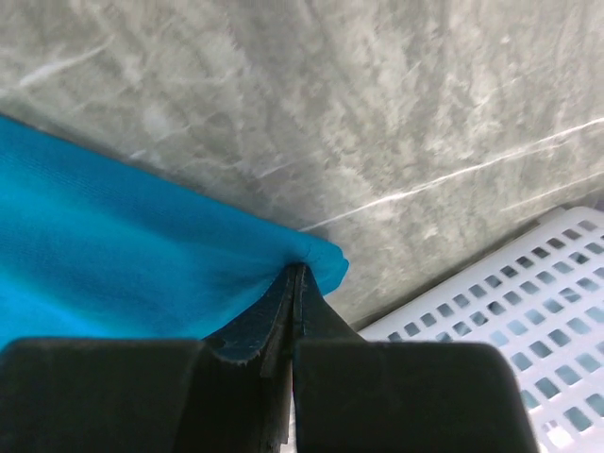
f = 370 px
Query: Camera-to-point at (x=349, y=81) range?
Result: Approximately 4.0 inches.
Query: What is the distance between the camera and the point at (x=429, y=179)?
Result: Approximately 5.9 inches.
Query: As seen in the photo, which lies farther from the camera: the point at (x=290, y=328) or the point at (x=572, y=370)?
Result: The point at (x=572, y=370).
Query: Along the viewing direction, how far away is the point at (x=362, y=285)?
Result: Approximately 7.5 inches.
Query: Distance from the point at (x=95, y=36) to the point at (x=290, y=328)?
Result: Approximately 2.9 inches.
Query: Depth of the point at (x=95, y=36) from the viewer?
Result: Approximately 2.8 inches.
